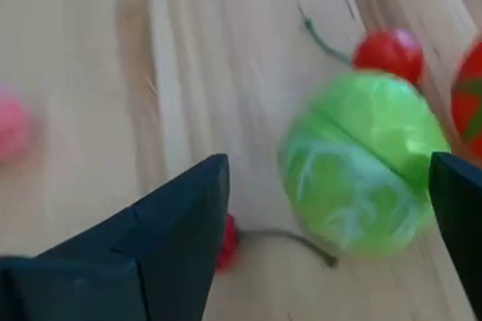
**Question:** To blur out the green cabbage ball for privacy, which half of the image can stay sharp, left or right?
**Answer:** Left.

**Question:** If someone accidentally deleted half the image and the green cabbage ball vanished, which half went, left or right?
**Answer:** Right.

